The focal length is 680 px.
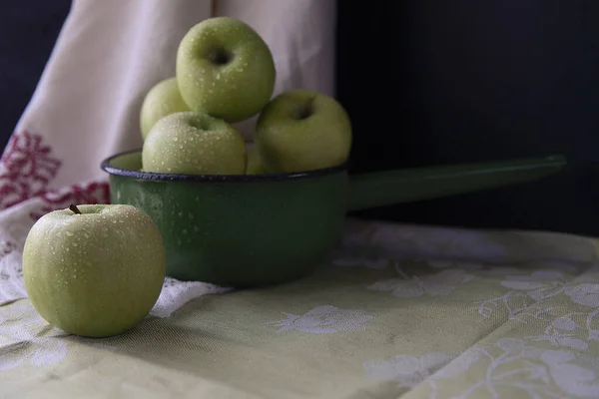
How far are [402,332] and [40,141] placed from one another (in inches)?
22.5

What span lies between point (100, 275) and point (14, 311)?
0.47 feet

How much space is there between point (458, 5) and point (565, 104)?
0.59 ft

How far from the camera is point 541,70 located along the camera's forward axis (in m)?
0.82

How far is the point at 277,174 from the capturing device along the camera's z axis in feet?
2.13

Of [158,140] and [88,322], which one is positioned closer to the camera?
[88,322]

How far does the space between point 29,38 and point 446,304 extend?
706mm

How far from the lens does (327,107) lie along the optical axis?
71 cm

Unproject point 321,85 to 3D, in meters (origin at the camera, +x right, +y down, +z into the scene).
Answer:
(0.03, -0.15, 0.86)

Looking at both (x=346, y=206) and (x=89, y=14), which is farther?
(x=89, y=14)

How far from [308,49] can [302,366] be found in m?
0.48

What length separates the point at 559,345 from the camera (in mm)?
527

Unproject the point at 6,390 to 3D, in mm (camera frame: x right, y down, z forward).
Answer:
(-197, 129, 455)

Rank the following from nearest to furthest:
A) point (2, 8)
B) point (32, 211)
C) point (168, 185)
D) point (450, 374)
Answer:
point (450, 374), point (168, 185), point (32, 211), point (2, 8)

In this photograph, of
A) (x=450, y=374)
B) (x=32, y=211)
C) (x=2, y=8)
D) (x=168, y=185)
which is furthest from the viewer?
(x=2, y=8)

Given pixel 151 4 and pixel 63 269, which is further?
pixel 151 4

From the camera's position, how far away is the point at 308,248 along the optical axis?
0.69m

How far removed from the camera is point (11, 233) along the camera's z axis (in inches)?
30.3

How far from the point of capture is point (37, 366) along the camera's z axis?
495 mm

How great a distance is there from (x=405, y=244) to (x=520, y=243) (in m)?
0.13

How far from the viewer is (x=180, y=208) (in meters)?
0.65

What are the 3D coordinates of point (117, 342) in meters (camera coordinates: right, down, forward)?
(-0.15, 0.12, 0.55)

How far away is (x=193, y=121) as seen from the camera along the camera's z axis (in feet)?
2.23
